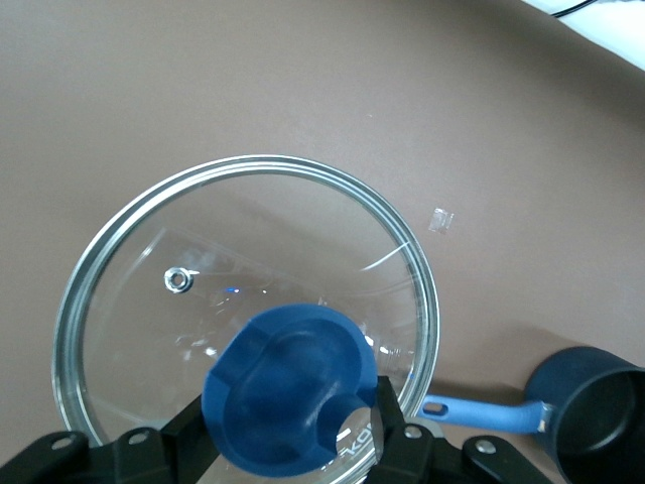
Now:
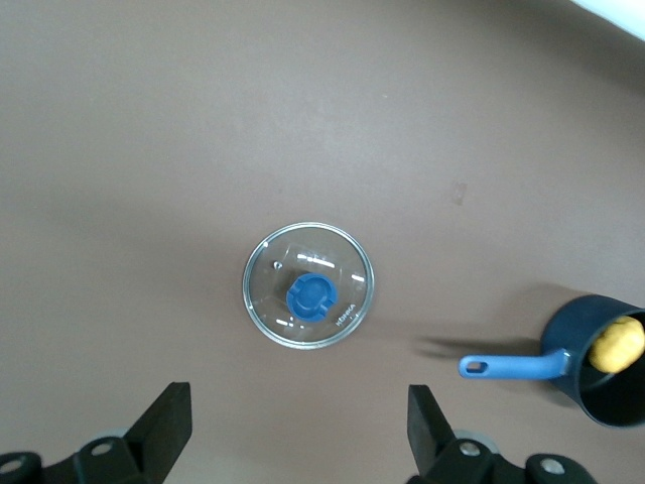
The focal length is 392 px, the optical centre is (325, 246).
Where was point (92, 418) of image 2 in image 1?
[47, 409]
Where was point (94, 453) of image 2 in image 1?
on the gripper
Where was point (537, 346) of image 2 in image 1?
[518, 396]
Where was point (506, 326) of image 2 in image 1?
[486, 369]
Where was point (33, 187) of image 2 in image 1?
[20, 175]
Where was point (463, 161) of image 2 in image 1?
[448, 188]
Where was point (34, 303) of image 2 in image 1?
[7, 286]
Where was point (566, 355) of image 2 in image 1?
[545, 409]
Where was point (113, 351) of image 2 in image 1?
hidden
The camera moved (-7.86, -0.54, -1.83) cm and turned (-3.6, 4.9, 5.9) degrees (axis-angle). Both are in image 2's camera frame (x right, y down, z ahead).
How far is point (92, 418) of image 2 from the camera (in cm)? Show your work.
Match in image 1: (47, 409)
Lens distortion: small
Corrected for the turn = (47, 409) rotated by (3.6, -4.9, -5.9) degrees = (20, 421)
Parallax in x = 20 - 92 = -72 px
Pixels from centre = 20 - 325 = -305 px
Depth = (focal length * move right - pixels from centre * move ahead) / parallax = (392 * (-7.86) - (-305) * (-1.83)) / (-72) = (-3081.12 - 558.15) / (-72) = -3639.27 / (-72) = 50.5 cm
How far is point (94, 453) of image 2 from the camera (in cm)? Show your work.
Match in image 1: it moves with the camera, so can't triangulate
Depth by eye: about 10.3 cm
